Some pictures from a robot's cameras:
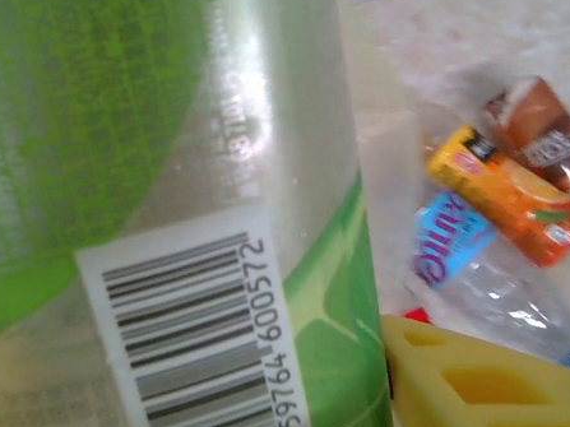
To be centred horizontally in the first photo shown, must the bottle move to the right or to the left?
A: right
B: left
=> A
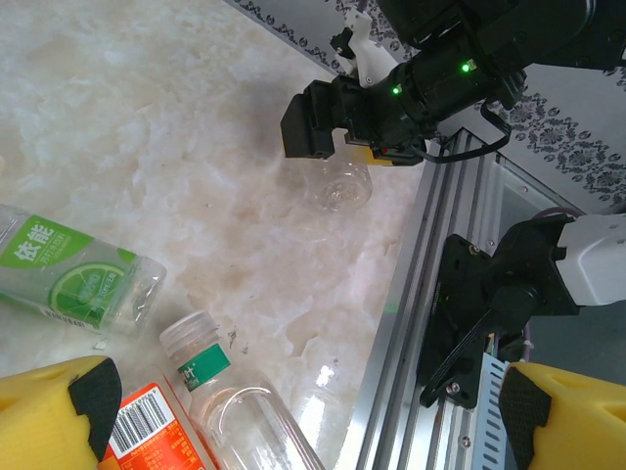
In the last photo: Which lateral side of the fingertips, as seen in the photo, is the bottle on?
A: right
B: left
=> B
